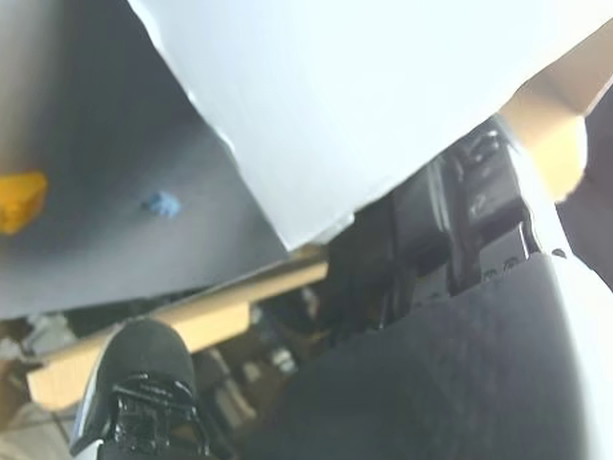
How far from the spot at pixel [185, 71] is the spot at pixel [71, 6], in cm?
10.8 cm
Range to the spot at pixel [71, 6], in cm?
21.4 cm
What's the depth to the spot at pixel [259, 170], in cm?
13.6 cm
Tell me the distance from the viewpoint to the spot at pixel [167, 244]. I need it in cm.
49.1 cm
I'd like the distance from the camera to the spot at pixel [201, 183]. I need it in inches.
16.5 in
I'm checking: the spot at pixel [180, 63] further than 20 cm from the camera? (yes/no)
No
